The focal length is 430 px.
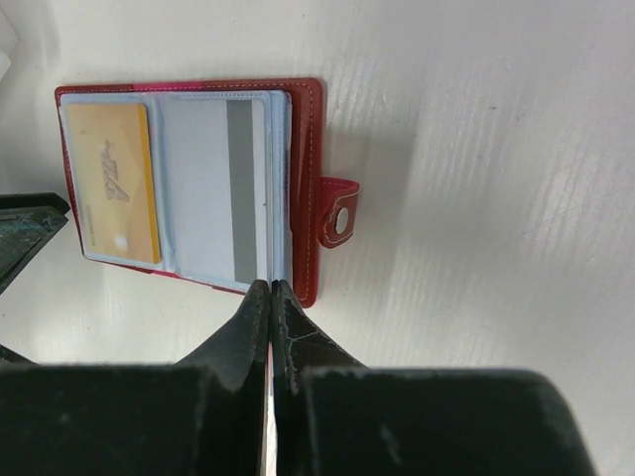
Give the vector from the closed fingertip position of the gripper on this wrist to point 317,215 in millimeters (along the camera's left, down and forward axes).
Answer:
(-16, -27, 44)

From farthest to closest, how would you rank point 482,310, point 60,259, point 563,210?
point 60,259
point 482,310
point 563,210

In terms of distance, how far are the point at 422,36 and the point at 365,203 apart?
0.07m

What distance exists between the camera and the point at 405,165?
17.6 centimetres

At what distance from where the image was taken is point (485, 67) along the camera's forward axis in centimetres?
15.7

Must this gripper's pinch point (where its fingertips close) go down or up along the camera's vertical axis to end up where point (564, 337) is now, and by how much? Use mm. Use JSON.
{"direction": "down", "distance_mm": 21}

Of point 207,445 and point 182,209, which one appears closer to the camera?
point 207,445

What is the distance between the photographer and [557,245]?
0.17 meters

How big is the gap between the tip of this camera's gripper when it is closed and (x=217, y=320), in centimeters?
10.1

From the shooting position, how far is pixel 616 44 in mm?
143

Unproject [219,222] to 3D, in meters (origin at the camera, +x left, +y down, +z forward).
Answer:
(0.047, -0.007, 0.203)

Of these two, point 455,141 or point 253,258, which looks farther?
point 253,258

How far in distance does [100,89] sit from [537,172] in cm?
20.9

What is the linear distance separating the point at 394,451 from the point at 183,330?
9.35 inches

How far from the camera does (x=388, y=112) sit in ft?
0.57

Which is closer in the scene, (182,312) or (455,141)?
(455,141)

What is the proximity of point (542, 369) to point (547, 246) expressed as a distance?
52 millimetres

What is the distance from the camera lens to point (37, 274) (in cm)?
28.7

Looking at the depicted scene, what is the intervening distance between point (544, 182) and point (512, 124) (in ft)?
0.08

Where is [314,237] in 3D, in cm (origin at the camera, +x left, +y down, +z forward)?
(0.2, 0.0, 19.6)

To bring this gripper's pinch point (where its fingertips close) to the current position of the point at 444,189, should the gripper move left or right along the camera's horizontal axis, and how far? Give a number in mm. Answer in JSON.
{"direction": "right", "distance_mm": 66}

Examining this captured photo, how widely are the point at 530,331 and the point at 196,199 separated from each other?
15.5 centimetres

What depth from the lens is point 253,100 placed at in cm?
17.9

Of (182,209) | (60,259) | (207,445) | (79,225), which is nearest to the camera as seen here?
(207,445)

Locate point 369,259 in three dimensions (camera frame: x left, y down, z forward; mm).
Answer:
(-22, 9, 193)

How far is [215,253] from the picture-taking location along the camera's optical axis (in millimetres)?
209

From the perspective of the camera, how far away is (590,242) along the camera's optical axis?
16.1cm
